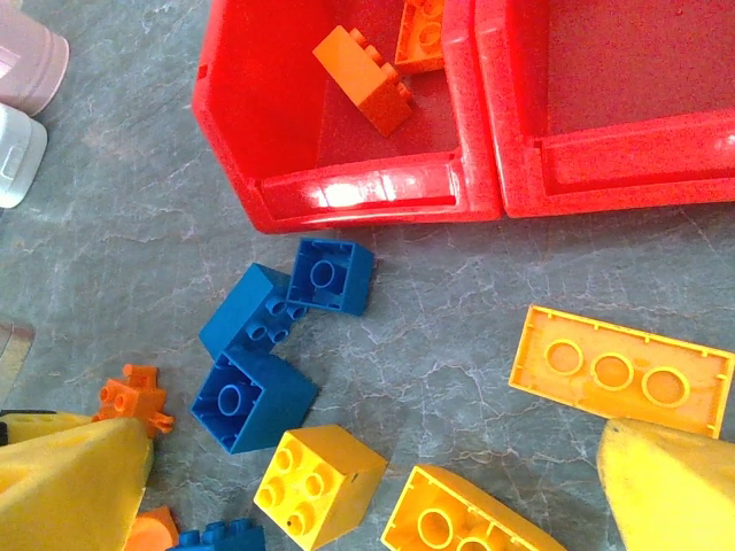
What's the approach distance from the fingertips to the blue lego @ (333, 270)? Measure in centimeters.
11.6 centimeters
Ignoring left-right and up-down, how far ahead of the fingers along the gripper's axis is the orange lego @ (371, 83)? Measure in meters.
0.154 meters
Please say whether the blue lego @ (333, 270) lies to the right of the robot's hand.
no
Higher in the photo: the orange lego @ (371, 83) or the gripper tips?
the orange lego @ (371, 83)
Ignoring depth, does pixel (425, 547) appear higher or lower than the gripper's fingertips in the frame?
lower
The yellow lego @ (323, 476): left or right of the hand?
left
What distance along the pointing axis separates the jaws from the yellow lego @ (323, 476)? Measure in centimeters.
4.6 centimeters
